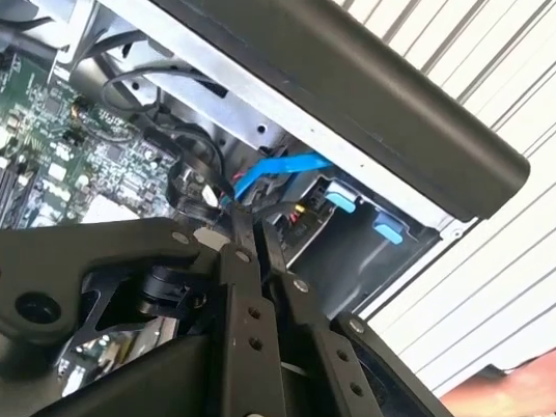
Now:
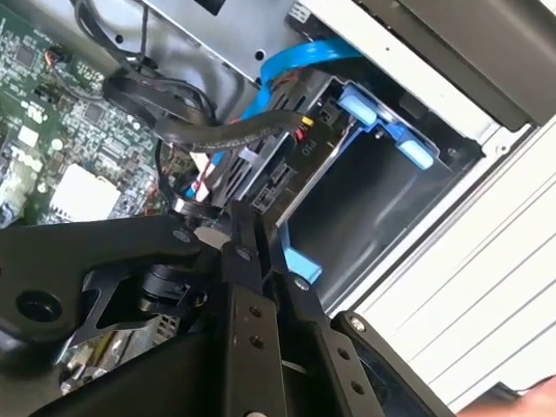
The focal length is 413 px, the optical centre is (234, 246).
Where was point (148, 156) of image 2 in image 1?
[164, 187]
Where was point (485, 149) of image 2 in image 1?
[443, 235]
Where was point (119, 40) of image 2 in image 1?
[136, 88]
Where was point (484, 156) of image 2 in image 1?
[442, 239]
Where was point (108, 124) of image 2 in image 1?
[128, 161]
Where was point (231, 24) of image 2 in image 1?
[236, 105]
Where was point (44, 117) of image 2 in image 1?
[70, 156]
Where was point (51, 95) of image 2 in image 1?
[76, 139]
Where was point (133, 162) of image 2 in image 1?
[151, 192]
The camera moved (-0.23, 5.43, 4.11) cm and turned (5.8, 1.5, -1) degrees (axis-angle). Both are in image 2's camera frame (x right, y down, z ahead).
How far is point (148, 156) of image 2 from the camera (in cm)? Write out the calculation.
In image 1: (164, 187)
Lens distortion: small
With the camera's turn undone = (164, 187) rotated by (-5.8, -1.5, 1) degrees = (154, 228)
Shift in y = 228 - 156 = 72 px
Pixels from centre = 228 - 246 = -18 px
Depth = (focal length * move down - pixels from centre * move ahead) / shift = (413 * 5.43 - (-18) * 4.11) / 72 = (2242.59 - (-73.98)) / 72 = 2316.57 / 72 = 32.2 cm
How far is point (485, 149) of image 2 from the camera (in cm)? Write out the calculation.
In image 1: (443, 235)
Lens distortion: small
With the camera's turn undone = (443, 235) rotated by (-5.8, -1.5, 1) degrees = (430, 280)
Shift in y = 280 - 149 = 131 px
Pixels from centre = 280 - 246 = 34 px
Depth = (focal length * move down - pixels from centre * move ahead) / shift = (413 * 5.43 - 34 * 4.11) / 131 = (2242.59 - 139.74) / 131 = 2102.85 / 131 = 16.1 cm
